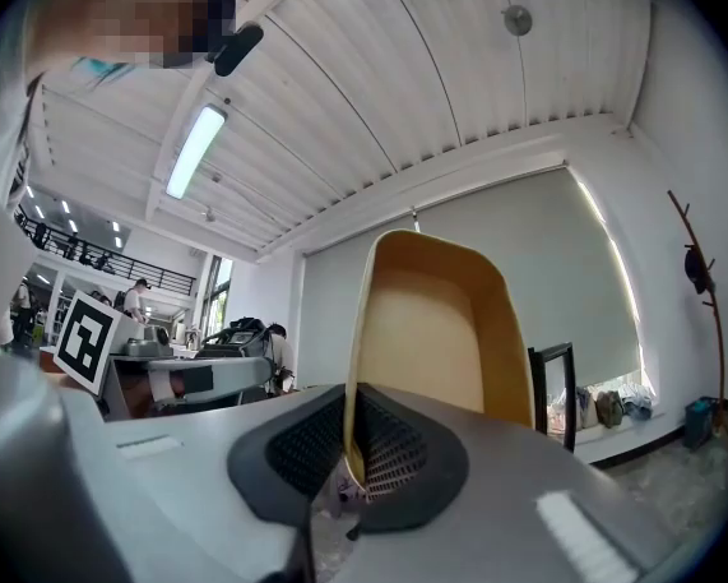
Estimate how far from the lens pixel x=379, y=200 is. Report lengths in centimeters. 203.7 centimeters
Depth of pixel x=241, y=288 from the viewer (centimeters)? 345.5 centimeters
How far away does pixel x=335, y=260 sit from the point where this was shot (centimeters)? 249.4 centimeters
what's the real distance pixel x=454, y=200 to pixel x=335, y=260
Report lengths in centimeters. 158.1 centimeters
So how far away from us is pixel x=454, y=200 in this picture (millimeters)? 1796 millimeters
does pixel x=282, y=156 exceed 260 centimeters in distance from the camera no
